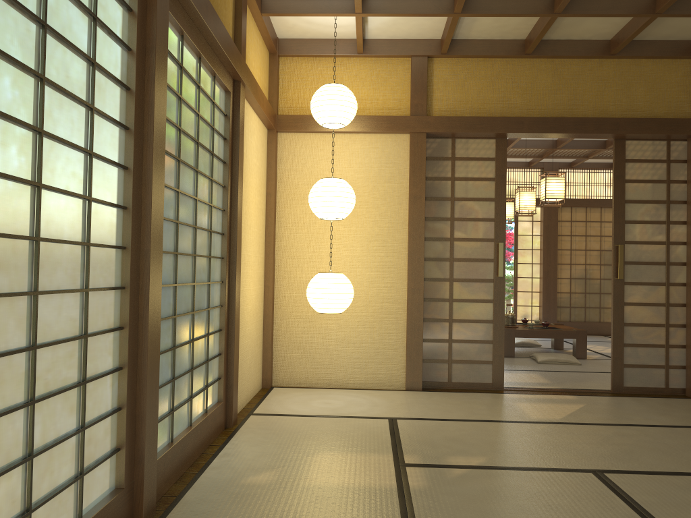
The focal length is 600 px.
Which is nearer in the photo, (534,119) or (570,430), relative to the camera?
(570,430)

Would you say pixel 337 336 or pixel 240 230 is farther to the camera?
pixel 337 336

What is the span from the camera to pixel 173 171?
280 cm

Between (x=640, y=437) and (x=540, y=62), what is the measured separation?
3.19 m

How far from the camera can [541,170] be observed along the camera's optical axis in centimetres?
1049

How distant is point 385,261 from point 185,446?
8.81ft

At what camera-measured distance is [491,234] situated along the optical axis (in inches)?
209

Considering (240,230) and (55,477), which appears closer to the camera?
(55,477)

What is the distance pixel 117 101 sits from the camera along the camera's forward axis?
85.4 inches

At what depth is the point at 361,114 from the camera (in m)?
5.25

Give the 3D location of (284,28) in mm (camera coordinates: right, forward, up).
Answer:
(-512, 5015, 1931)

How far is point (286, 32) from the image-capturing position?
510 centimetres

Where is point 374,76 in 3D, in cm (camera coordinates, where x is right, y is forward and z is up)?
(26, 526, 160)

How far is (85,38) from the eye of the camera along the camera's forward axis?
6.31 feet

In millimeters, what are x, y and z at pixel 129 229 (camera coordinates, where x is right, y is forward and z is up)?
(-812, 2246, 110)

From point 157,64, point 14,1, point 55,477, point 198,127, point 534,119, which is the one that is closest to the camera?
point 14,1

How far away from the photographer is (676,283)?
5.23m

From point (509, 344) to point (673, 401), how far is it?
2.56 m

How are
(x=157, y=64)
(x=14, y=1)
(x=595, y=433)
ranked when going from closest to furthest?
(x=14, y=1) → (x=157, y=64) → (x=595, y=433)

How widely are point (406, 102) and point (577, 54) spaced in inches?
59.2

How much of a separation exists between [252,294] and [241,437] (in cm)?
135

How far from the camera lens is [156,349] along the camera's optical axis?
7.93ft

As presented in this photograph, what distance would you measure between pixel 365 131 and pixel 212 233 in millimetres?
2133
